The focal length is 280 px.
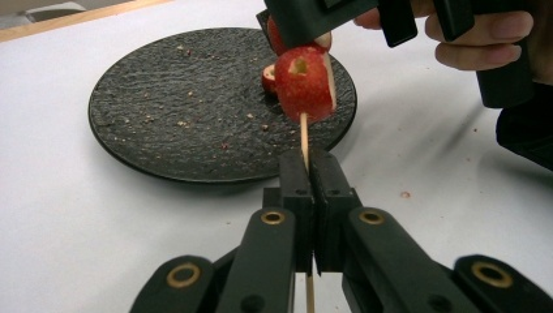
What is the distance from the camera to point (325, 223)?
7.8 centimetres

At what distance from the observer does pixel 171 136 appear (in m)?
0.201

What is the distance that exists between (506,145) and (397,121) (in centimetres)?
7.7

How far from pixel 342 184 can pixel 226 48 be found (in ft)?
0.796

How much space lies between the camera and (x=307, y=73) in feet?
0.359

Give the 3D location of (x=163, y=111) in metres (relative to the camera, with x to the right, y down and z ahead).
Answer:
(-0.087, -0.035, 0.220)

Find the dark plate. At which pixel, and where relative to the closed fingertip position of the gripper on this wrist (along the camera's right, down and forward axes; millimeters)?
(170, 110), offset (-94, -43, 111)

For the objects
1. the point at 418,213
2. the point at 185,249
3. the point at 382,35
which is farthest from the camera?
the point at 382,35

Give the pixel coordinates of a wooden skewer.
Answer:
(303, 138)

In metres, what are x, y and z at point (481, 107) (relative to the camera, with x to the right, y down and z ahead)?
(0.192, -0.045, 0.261)

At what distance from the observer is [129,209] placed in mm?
175

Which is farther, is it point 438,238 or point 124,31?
point 124,31

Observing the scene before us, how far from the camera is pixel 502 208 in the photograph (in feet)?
0.606

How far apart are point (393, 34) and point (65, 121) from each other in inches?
9.88

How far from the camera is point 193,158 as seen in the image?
184 mm

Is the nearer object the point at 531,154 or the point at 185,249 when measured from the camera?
the point at 185,249

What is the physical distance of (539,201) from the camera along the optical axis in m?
0.189

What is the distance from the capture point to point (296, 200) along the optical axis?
0.078m

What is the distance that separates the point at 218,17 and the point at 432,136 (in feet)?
0.989
